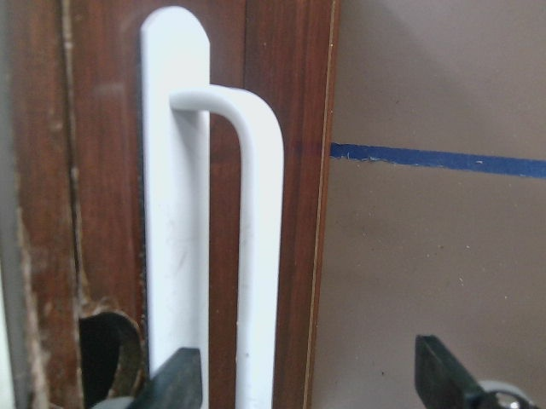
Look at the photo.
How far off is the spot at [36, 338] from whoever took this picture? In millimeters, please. 91 mm, roughly.
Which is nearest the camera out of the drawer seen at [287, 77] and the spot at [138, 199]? The spot at [138, 199] is in front.
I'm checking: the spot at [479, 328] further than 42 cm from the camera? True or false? False.
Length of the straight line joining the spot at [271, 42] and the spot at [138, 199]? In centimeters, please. Somewhere around 10.0 cm.
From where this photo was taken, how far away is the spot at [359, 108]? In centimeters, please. It's 25.3 cm away.
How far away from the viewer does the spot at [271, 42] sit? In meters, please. About 0.175 m from the camera.
